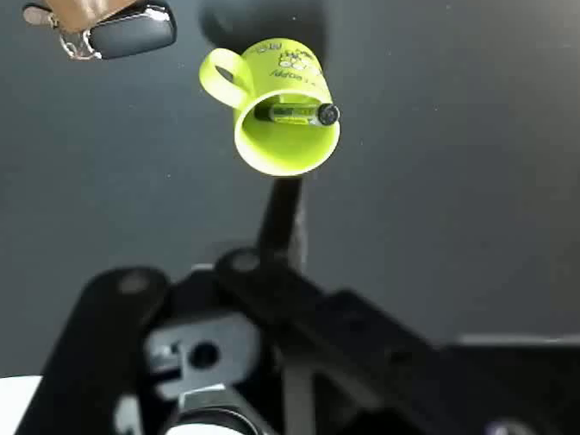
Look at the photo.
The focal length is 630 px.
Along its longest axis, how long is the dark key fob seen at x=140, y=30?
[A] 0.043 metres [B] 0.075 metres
B
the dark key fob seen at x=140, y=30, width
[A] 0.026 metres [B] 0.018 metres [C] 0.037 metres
C
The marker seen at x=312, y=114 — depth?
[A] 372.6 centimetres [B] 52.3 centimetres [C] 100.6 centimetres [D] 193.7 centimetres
B
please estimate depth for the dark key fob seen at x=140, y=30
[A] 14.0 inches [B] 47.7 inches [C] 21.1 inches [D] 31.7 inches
C
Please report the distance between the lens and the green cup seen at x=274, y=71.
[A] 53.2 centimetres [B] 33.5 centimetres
A
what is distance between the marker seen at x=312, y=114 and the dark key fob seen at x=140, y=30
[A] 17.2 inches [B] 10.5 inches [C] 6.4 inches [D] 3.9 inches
C
